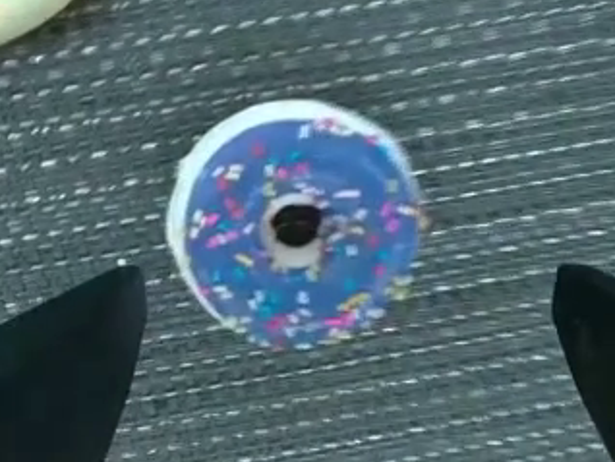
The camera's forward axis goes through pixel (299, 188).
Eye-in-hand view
<question>Give me the signed offset of the small purple sprinkled donut from the camera along each of the axes x forward, y left, z up, in centimetres.</question>
<answer>(12.0, 0.1, -0.7)</answer>
